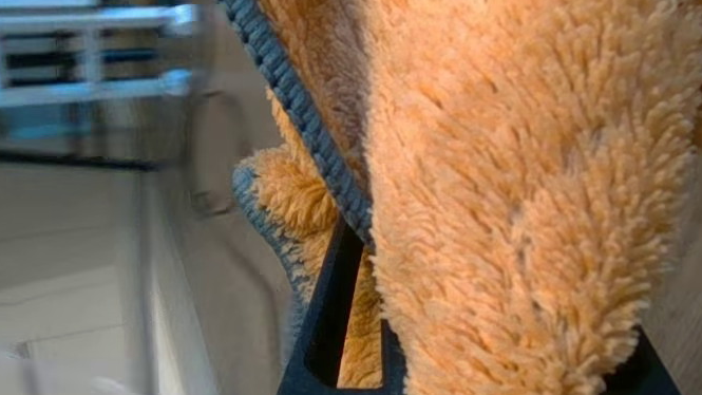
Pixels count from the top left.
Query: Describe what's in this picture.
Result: A close-up of a fluffy orange cloth with blue-grey edging held in a black gripper, with a blurry room behind it.
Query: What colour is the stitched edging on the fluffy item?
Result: Blue-grey
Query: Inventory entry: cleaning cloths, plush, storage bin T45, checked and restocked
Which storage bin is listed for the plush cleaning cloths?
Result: Bin T45
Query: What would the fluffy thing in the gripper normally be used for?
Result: It's normally used for wiping, drying or dusting surfaces.
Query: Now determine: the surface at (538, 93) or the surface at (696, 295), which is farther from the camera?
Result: The surface at (696, 295) is further away.
